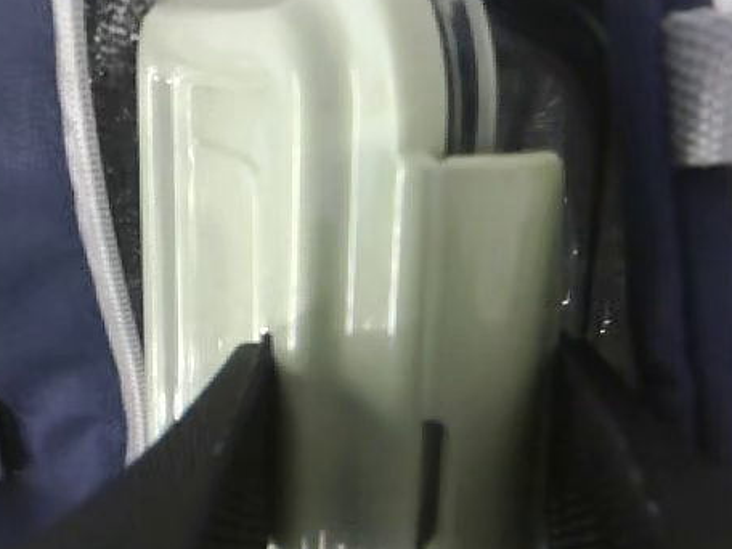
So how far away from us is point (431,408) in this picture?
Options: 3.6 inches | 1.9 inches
3.6 inches

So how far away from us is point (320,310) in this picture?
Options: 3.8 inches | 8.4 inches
3.8 inches

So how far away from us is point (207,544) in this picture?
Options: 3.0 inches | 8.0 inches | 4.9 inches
3.0 inches

